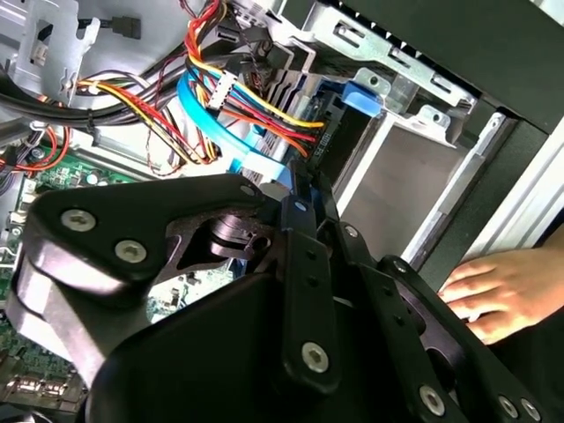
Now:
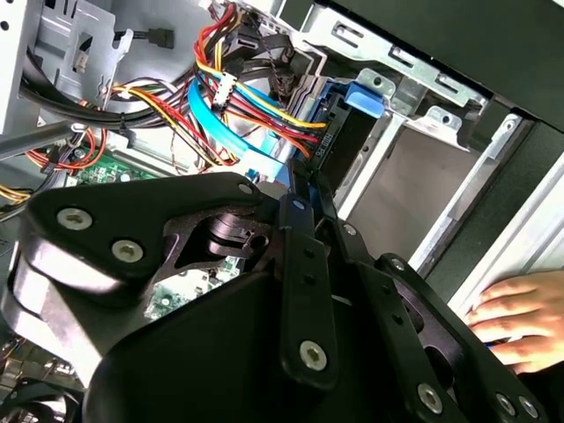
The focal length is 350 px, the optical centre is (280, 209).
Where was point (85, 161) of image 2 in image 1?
[45, 162]
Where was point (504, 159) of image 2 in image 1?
[490, 156]
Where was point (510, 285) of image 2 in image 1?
[472, 266]
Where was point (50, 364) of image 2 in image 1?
[12, 382]
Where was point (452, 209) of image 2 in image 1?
[442, 204]
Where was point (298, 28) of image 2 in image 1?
[299, 27]
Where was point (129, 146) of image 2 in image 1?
[94, 144]
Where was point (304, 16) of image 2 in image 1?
[306, 14]
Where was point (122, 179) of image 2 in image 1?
[90, 180]
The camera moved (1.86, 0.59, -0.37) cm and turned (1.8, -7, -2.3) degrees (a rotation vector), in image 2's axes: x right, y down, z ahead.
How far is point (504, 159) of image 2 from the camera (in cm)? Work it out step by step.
In image 1: (490, 156)
Lens distortion: small
Without the rotation = (490, 156) rotated by (-1.8, 7, 2.3) degrees = (554, 173)
Shift in x = 554 - 504 = 50 px
Pixels from centre = 554 - 280 = 274 px
Depth = (focal length · move right - pixels from centre · move ahead) / shift = (350 · 1.86 - 274 · (-0.37)) / 50 = (651 - (-101.38)) / 50 = 752.38 / 50 = 15.0 cm
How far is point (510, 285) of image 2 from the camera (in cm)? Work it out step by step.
In image 1: (472, 266)
Lens distortion: small
Without the rotation = (472, 266) rotated by (-1.8, 7, 2.3) degrees = (530, 292)
Shift in x = 530 - 510 = 20 px
Pixels from centre = 530 - 280 = 250 px
Depth = (focal length · move right - pixels from centre · move ahead) / shift = (350 · 1.86 - 250 · (-0.37)) / 20 = (651 - (-92.5)) / 20 = 743.5 / 20 = 37.2 cm
